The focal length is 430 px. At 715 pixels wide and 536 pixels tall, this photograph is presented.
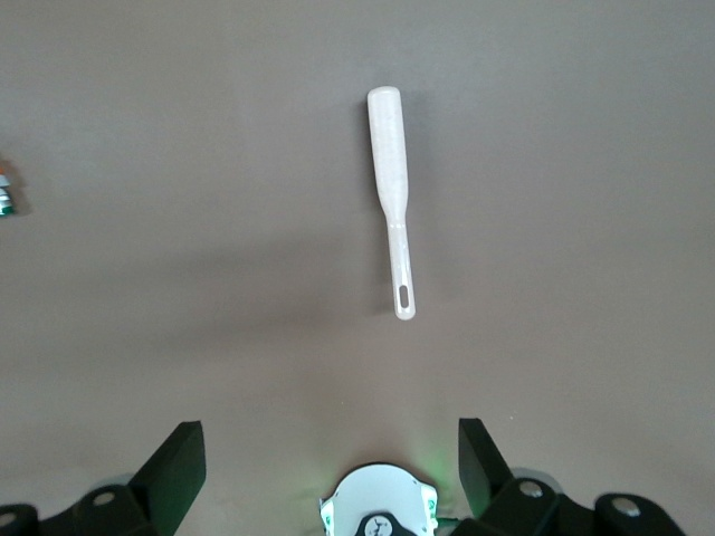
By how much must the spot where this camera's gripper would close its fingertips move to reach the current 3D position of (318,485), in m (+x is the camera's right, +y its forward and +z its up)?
(-0.056, 0.529, -0.288)

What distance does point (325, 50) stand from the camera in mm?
519

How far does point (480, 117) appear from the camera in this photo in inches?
21.52

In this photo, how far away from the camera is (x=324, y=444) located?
672 mm

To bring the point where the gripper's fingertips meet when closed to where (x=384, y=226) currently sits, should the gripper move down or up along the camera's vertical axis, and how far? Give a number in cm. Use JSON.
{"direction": "up", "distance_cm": 11.8}

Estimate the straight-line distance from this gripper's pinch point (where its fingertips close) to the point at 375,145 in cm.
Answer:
40.6

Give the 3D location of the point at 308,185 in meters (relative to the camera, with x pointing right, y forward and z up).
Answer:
(-0.067, 0.564, 0.109)

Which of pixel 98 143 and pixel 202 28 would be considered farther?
pixel 98 143

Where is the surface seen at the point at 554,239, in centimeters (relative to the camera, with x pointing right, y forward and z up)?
(26.7, 59.3, 4.2)

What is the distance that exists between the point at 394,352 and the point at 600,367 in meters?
0.315

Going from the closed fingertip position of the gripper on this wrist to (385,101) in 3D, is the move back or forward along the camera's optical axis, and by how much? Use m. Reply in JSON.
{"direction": "forward", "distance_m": 0.330}

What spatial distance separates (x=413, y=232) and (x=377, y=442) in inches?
13.21

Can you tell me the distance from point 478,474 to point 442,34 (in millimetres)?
527

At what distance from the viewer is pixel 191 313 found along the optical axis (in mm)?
607

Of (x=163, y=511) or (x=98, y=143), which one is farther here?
(x=98, y=143)

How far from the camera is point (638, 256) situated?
60.3 cm

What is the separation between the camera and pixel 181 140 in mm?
543

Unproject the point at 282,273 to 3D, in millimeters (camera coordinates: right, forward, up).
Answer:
(-107, 595, -4)

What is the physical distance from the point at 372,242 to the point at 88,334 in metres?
0.425

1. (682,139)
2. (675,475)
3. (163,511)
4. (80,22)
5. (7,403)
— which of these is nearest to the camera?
(163,511)

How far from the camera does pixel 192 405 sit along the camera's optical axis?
647 millimetres

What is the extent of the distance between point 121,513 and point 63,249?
59.6 cm

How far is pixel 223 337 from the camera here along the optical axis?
2.028ft

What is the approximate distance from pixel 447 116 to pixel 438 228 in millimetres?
143

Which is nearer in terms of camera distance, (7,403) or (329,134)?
(329,134)

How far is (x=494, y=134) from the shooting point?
553 millimetres

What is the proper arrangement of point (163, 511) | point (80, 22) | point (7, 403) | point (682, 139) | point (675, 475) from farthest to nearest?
point (675, 475) > point (7, 403) > point (682, 139) > point (80, 22) > point (163, 511)
